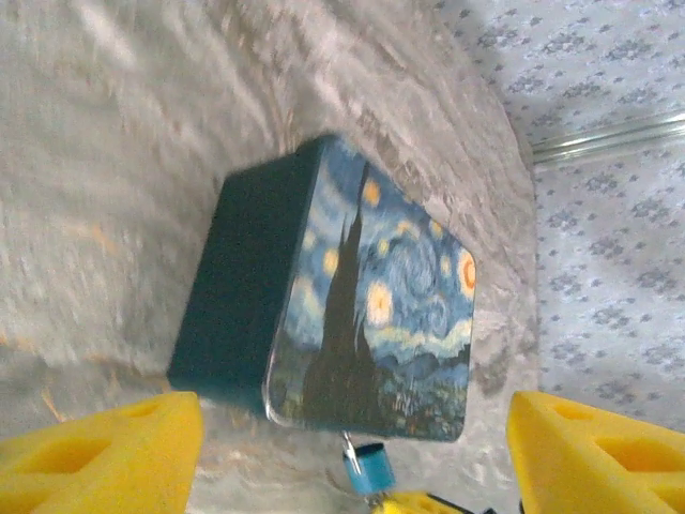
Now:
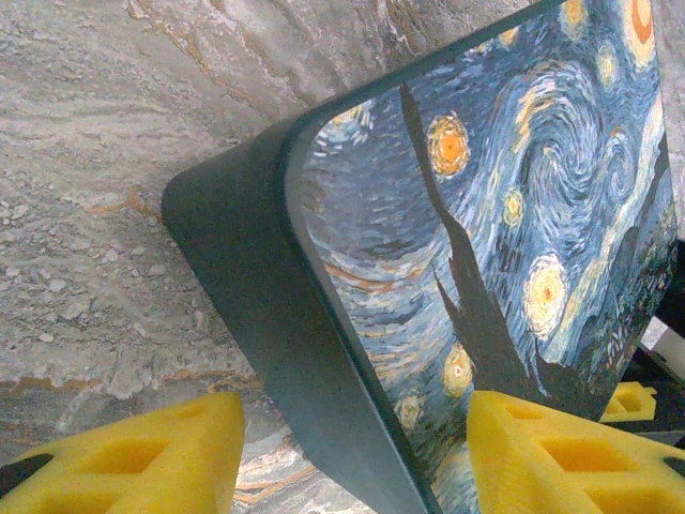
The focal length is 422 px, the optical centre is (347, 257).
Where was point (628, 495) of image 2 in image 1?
on the gripper
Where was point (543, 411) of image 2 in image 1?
on the gripper
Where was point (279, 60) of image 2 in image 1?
[209, 168]
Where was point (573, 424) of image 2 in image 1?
on the gripper
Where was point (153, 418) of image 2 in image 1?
on the gripper
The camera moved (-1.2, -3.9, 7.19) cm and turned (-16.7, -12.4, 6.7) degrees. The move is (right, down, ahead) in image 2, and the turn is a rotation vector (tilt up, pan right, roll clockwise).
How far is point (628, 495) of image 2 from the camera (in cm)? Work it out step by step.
Same point in image 1: it moves with the camera, so can't triangulate
Depth: about 5.7 cm
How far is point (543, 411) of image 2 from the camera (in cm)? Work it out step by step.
Same point in image 1: it moves with the camera, so can't triangulate
Depth: about 7.8 cm
